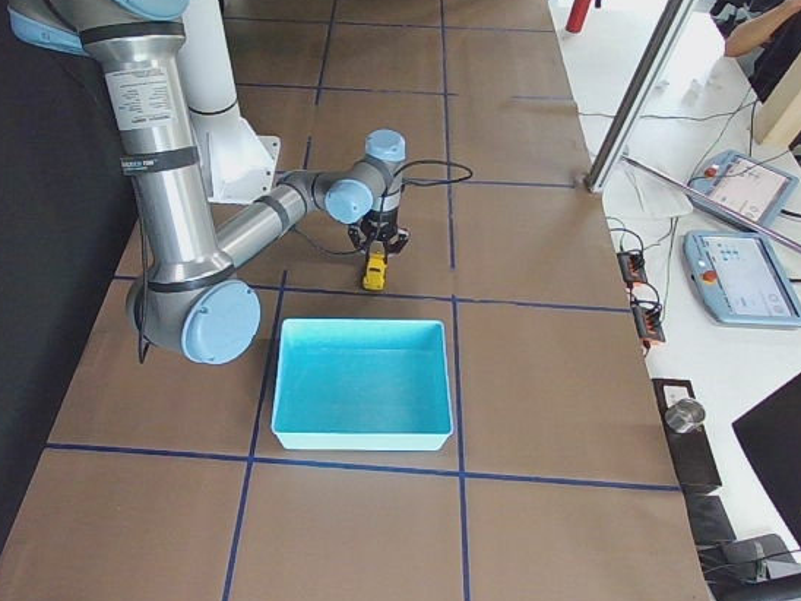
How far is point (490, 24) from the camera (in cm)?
194.5
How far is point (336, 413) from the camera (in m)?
1.070
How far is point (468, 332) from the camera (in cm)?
118.6
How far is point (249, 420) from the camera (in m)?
1.066
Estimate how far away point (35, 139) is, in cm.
106.1
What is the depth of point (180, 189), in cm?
65.9
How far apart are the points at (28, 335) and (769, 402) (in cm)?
139.4
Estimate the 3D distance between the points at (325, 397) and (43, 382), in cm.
63.1
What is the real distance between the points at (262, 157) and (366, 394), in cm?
73.4
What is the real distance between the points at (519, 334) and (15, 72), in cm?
110.7
